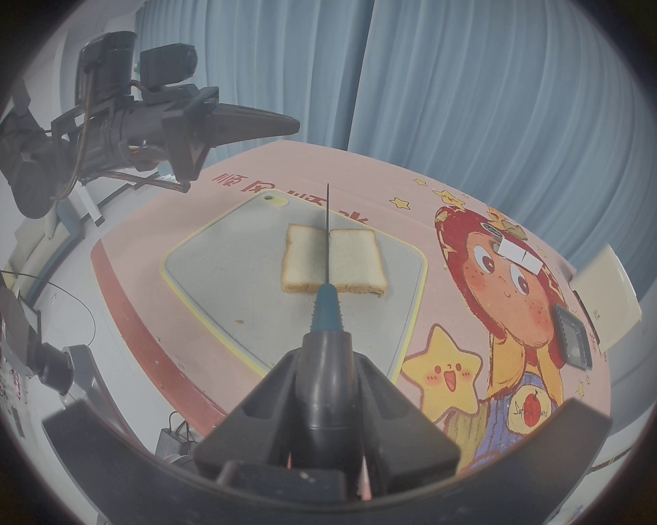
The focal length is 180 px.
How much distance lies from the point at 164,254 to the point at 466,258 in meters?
0.40

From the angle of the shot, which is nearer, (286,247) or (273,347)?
(273,347)

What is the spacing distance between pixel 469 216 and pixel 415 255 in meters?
0.23

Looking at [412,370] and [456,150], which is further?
[456,150]

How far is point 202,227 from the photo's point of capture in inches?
7.83

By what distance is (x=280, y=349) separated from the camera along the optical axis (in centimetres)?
12.2

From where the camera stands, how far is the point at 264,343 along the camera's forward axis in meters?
0.12

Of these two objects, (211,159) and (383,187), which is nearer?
(383,187)

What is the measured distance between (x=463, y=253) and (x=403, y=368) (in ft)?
0.64

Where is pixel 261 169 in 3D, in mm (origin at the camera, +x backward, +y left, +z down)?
(-328, 139, -193)

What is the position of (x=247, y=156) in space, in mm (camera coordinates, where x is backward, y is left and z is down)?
(-383, 204, -265)

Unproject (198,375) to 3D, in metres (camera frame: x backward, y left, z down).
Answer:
(-0.101, 0.097, 0.085)

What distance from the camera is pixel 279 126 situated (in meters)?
0.12

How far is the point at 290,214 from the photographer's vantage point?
22.7cm

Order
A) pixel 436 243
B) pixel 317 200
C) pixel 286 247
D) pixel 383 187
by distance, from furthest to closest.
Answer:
1. pixel 383 187
2. pixel 317 200
3. pixel 436 243
4. pixel 286 247

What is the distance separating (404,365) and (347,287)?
8.1 centimetres

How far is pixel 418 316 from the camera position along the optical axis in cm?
15.2

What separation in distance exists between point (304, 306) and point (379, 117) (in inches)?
38.19

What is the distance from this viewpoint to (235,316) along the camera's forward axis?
0.13 metres

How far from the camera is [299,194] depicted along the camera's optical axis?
26.8cm

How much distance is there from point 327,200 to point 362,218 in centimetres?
6.2

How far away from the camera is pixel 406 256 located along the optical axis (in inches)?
7.77

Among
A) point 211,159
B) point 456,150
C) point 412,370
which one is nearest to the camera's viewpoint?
point 412,370
